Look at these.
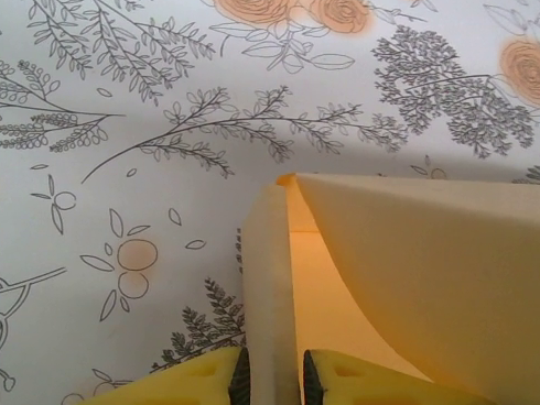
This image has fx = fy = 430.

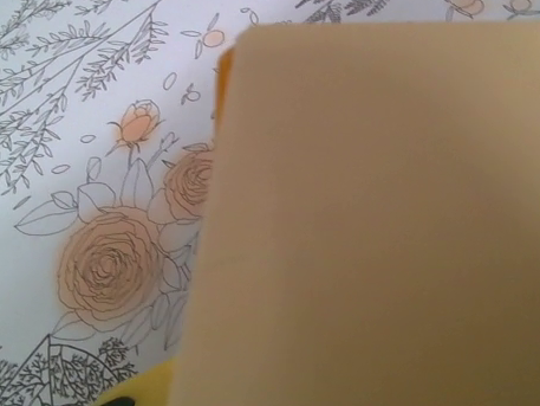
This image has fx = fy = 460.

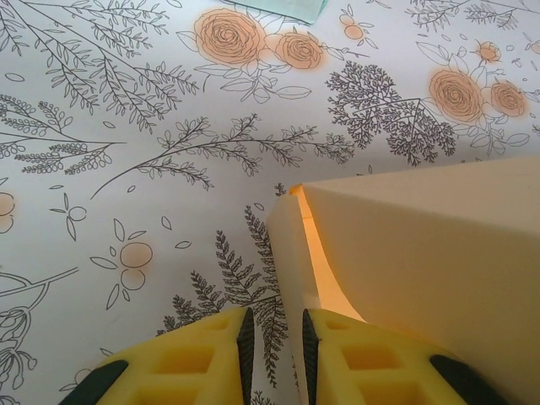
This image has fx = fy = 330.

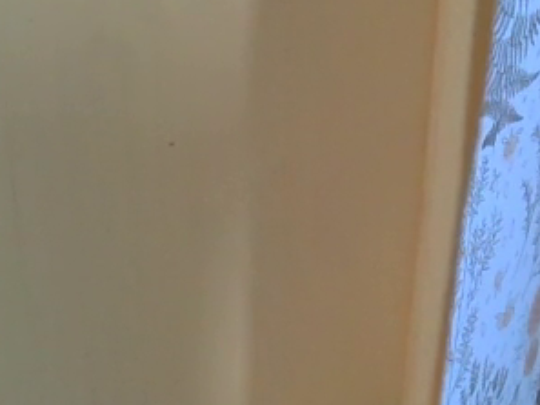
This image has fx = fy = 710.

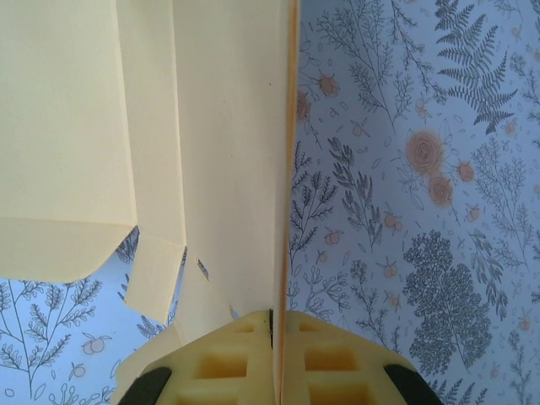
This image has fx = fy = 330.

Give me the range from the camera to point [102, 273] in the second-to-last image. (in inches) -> 5.2
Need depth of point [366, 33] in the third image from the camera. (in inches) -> 8.3
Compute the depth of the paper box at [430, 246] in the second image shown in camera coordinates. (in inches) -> 1.7
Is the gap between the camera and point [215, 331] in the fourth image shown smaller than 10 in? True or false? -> true
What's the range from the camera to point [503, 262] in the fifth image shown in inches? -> 14.1
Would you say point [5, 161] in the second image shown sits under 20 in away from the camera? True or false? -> true
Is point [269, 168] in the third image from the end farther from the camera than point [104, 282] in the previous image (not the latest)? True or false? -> true
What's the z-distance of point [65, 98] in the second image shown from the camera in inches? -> 7.6
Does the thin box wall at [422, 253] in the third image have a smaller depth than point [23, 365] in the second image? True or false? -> true
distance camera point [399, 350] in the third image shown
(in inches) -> 2.6
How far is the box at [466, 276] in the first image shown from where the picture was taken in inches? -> 2.7
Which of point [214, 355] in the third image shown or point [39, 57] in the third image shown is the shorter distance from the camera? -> point [214, 355] in the third image shown
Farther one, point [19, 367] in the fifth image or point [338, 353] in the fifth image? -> point [19, 367] in the fifth image
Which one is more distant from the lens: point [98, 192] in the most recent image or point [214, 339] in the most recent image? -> point [98, 192] in the most recent image
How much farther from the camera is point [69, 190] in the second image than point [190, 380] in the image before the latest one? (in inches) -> 1.6
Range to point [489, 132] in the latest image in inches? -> 13.8
